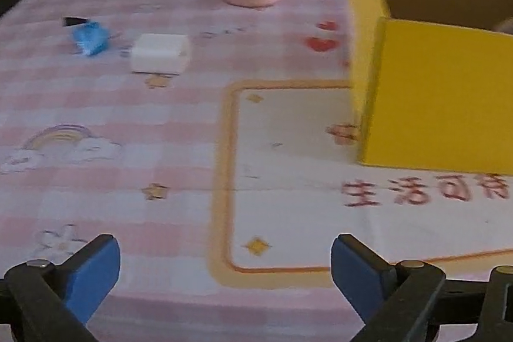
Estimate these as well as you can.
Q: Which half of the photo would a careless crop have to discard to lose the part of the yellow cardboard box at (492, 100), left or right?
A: right
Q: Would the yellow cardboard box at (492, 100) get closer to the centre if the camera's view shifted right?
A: yes
